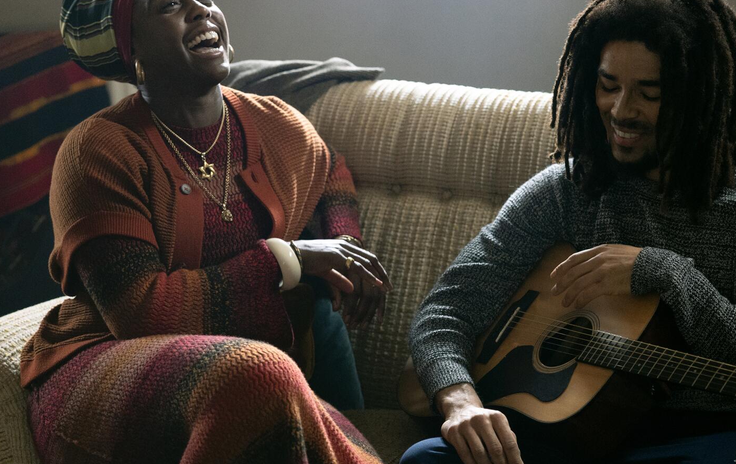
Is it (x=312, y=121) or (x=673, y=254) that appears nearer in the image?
(x=673, y=254)

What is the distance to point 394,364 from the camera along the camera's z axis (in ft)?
5.84

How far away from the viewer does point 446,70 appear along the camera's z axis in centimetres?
286

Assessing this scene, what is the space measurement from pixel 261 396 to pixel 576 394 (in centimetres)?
45

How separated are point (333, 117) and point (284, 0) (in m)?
1.12

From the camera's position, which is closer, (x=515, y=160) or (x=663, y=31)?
(x=663, y=31)

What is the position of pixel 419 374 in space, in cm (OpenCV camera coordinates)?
(8, 23, 146)

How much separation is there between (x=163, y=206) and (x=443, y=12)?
1608 mm

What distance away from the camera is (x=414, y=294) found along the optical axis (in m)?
1.80

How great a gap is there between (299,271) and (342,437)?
0.97 feet

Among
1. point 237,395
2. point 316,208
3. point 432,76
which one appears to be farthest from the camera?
point 432,76

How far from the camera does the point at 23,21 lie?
3.22 meters

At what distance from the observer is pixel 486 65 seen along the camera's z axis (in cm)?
281

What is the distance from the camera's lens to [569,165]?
5.01ft

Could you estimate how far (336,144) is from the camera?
1981 millimetres

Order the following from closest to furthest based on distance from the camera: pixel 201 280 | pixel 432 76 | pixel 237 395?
pixel 237 395, pixel 201 280, pixel 432 76

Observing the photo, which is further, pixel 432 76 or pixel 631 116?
pixel 432 76

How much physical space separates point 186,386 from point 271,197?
445mm

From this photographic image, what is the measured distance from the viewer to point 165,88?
59.8 inches

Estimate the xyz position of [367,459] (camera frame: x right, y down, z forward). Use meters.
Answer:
(0.00, 0.33, 1.31)

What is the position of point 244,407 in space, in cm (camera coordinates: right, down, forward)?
(-16, 22, 117)

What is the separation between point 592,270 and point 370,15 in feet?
5.76

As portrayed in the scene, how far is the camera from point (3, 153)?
301 centimetres
